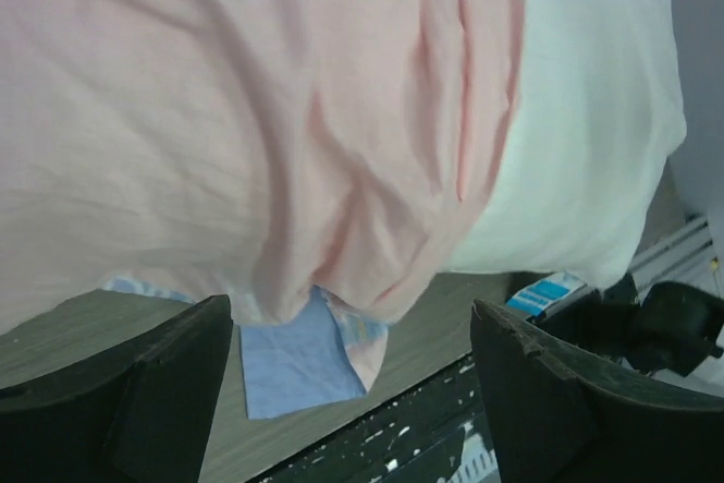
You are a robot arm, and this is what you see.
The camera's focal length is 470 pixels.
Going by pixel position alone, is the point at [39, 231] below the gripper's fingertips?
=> no
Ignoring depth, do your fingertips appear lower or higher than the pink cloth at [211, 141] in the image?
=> lower
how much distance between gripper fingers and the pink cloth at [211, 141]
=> 0.117 metres
